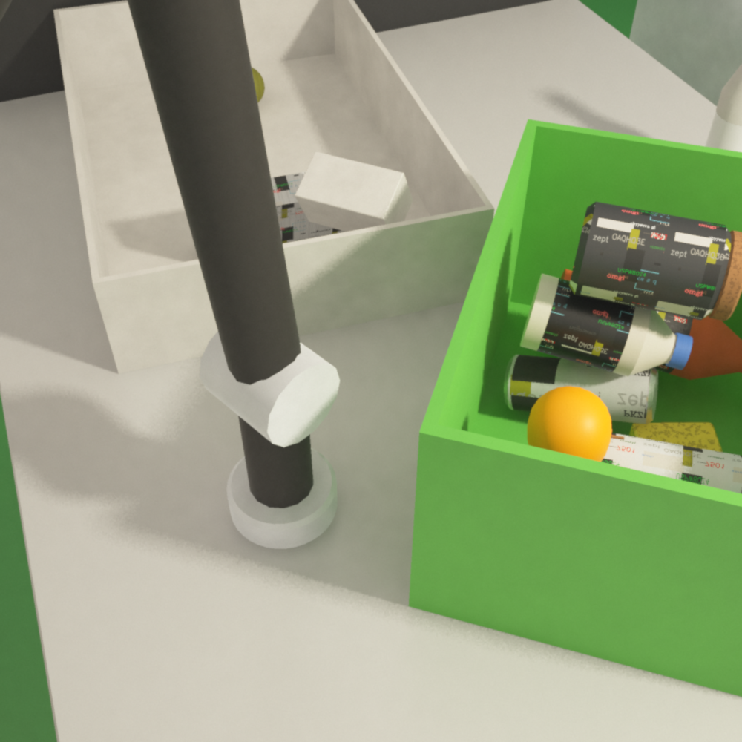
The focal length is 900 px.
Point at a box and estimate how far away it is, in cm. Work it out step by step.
Location: (352, 194)
Endpoints: (300, 184), (408, 210)
Span in pixels = √((408 − 300)² + (210 − 184)²) = 111 px
True span ≈ 11.5 cm
Depth = focal length × true span / span in pixels = 900 × 11.5 / 111 = 93.2 cm
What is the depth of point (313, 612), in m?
0.73
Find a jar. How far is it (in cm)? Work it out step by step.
Location: (658, 262)
Endpoints: (650, 310), (670, 215)
Span in pixels = √((670 − 650)² + (310 − 215)²) = 97 px
True span ≈ 7.6 cm
Depth = focal length × true span / span in pixels = 900 × 7.6 / 97 = 70.5 cm
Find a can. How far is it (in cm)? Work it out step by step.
Location: (607, 385)
Endpoints: (505, 381), (656, 396)
Span in pixels = √((656 − 505)² + (396 − 381)²) = 152 px
True span ≈ 13.5 cm
Depth = focal length × true span / span in pixels = 900 × 13.5 / 152 = 79.9 cm
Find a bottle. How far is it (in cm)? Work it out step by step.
Location: (600, 332)
Endpoints: (529, 309), (688, 354)
Span in pixels = √((688 − 529)² + (354 − 309)²) = 165 px
True span ≈ 14.2 cm
Depth = focal length × true span / span in pixels = 900 × 14.2 / 165 = 77.5 cm
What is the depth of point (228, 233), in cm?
54.2
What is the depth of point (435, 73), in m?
1.36
